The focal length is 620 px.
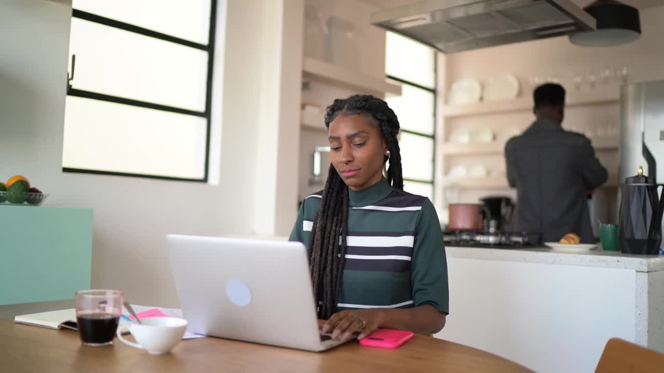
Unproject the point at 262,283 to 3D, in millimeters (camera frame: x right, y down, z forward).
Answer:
(-116, 164, 1040)

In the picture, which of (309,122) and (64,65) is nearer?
(64,65)

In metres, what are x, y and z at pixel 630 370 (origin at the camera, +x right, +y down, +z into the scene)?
(0.52, 0.32, 1.07)

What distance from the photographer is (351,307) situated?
1530mm

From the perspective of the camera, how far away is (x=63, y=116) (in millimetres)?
3127

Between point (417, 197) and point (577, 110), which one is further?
point (577, 110)

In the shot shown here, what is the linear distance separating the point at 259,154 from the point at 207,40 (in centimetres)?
81

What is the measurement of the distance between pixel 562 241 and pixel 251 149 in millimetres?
2297

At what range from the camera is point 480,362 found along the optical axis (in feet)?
3.37

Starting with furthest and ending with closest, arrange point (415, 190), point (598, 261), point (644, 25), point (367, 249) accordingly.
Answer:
point (415, 190) → point (644, 25) → point (598, 261) → point (367, 249)

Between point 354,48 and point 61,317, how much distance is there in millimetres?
3765

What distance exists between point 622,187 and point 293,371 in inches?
63.5

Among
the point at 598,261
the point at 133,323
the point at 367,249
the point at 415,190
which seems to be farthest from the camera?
the point at 415,190

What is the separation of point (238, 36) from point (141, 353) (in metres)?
3.24

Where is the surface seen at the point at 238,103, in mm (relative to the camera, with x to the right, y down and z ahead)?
(-608, -537, 4012)

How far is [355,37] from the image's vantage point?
485cm

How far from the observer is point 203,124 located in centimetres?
396

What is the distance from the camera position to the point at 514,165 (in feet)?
12.3

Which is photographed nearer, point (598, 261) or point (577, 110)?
point (598, 261)

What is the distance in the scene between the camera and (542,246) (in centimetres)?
246

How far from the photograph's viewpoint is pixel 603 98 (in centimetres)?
488

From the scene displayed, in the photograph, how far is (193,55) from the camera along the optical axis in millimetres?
3941

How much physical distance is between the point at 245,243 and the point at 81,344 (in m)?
0.38
